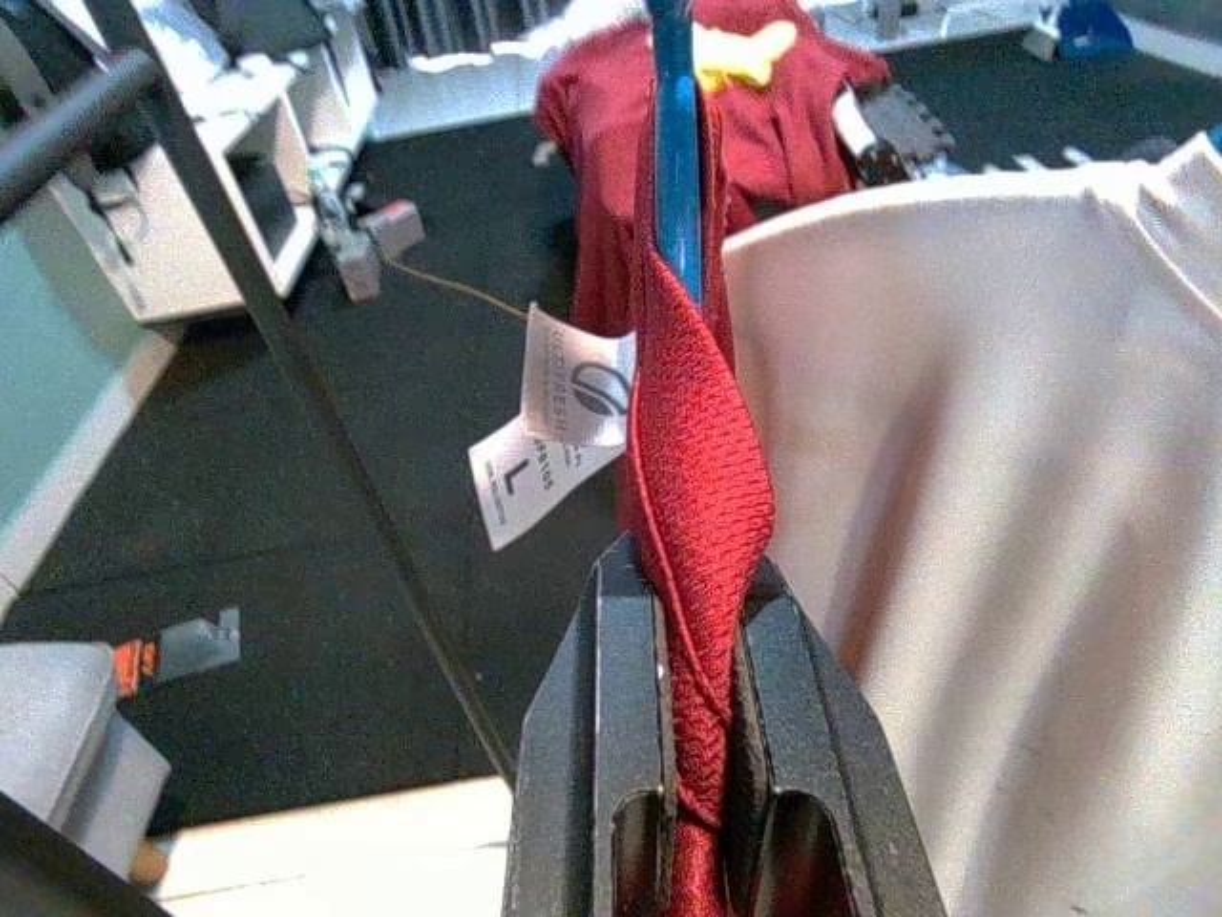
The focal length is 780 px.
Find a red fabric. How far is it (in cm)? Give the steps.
Pixel: (697, 472)
Edge pixels: (632, 518), (773, 507)
Size in the image = √((773 - 632)² + (518 - 507)²) = 141 px
True size ≈ 1.5 cm
Distance from the camera = focal length · true size / size in the image = 780 · 1.5 / 141 = 8.3 cm
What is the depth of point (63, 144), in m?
0.262
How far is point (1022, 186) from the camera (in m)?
0.154
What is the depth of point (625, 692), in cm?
7.1
